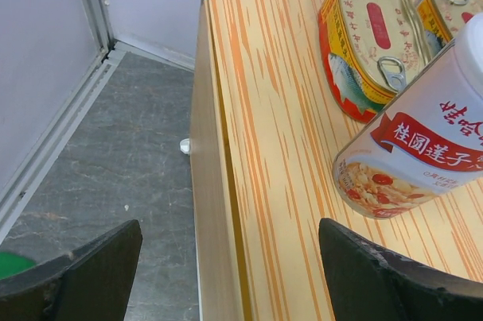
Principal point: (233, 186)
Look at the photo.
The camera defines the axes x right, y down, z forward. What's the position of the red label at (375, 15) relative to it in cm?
(11.8, -14.2, 25.5)
